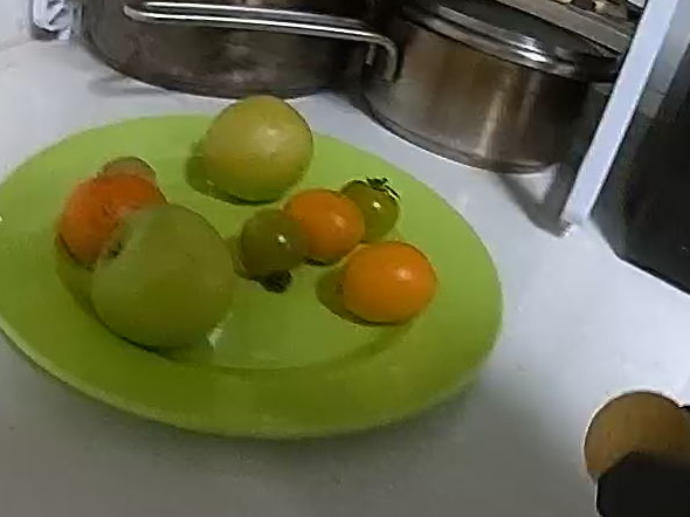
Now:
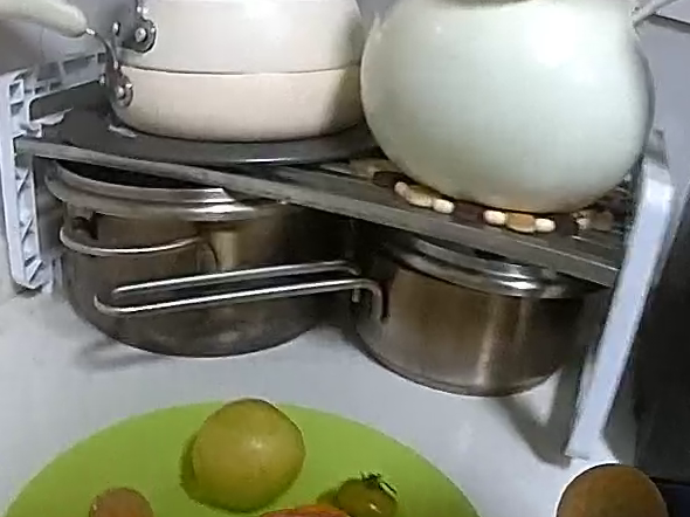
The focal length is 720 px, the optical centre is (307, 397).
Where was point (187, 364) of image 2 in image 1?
[196, 98]
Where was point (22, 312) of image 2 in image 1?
[37, 52]
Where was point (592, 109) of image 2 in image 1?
out of view
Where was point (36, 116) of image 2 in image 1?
out of view
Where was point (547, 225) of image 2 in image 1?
out of view
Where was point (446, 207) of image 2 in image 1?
out of view
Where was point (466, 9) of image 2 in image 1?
out of view
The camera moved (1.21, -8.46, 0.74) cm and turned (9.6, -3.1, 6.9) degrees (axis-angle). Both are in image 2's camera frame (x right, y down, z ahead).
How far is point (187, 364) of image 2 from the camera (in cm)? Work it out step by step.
In image 1: (196, 98)
Lens distortion: too large to triangulate
Depth by eye ≈ 44.6 cm
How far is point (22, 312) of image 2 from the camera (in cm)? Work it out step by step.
In image 1: (37, 52)
Lens distortion: too large to triangulate
Depth by eye ≈ 48.7 cm
